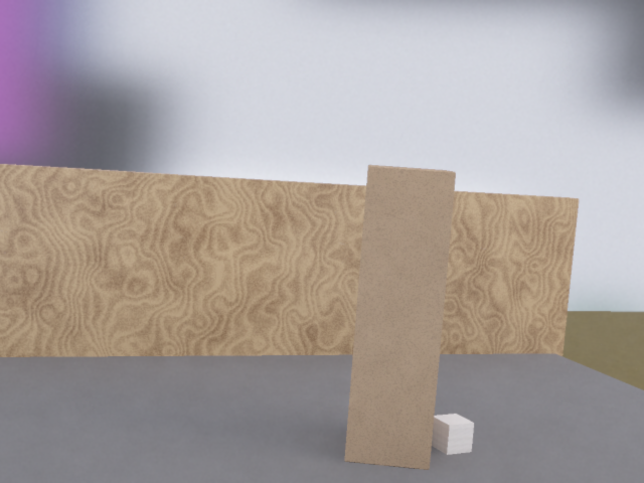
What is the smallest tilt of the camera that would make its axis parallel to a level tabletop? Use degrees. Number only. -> 6
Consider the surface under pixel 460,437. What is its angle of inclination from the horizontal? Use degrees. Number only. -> 90
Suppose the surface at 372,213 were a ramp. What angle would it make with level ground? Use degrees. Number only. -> 90
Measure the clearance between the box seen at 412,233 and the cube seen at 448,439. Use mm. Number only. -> 4
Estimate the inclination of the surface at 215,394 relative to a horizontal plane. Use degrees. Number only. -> 0
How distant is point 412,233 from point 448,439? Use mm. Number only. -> 180
